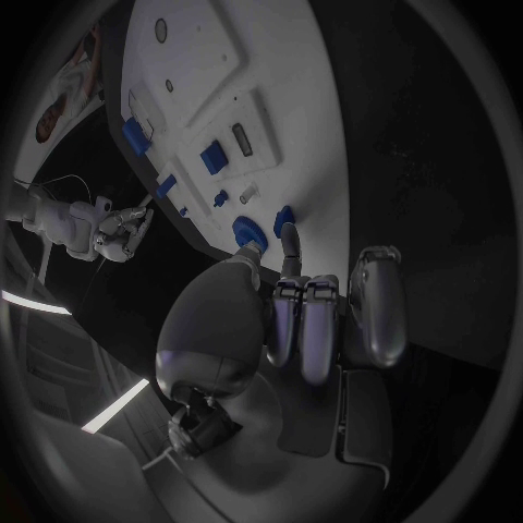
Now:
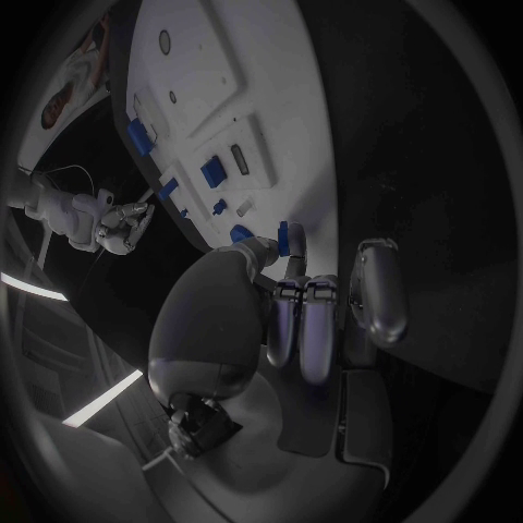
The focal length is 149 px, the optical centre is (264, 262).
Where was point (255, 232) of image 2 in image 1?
[259, 222]
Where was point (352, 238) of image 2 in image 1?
[364, 215]
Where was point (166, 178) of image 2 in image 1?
[163, 176]
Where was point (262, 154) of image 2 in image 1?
[266, 130]
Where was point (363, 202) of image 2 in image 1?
[375, 174]
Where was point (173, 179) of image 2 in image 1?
[171, 175]
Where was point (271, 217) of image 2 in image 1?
[277, 202]
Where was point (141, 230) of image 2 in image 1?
[140, 235]
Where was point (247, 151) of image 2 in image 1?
[250, 129]
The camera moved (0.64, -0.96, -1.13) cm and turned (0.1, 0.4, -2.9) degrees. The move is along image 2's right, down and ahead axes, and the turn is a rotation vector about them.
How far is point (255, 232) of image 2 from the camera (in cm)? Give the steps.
In image 1: (259, 222)
Lens distortion: too large to triangulate
Depth ≈ 21.0 cm
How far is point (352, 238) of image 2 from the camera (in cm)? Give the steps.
In image 1: (364, 215)
Lens distortion: too large to triangulate
Depth ≈ 11.8 cm
